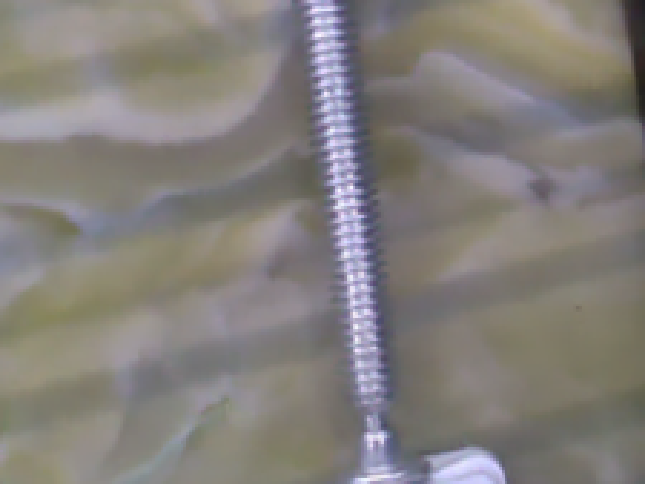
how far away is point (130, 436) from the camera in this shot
Around 0.332 meters

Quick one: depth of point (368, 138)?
Around 0.314 meters

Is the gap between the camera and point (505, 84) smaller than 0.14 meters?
Nope

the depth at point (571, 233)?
Around 0.328 meters

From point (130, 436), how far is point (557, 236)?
Around 0.119 meters

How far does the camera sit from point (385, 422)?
Around 0.307 meters

